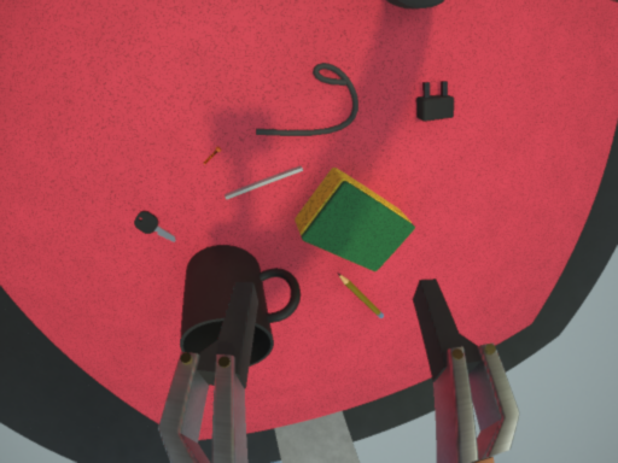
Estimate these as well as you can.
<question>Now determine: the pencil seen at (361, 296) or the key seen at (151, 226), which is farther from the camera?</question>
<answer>the pencil</answer>
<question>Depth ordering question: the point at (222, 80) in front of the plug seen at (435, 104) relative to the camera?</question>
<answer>yes</answer>
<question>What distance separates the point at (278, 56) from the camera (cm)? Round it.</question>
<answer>21 cm</answer>
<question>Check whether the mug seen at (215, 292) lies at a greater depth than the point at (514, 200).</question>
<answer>no</answer>
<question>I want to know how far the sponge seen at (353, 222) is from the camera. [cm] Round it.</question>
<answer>28 cm</answer>
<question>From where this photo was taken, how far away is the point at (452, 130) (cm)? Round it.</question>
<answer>29 cm</answer>
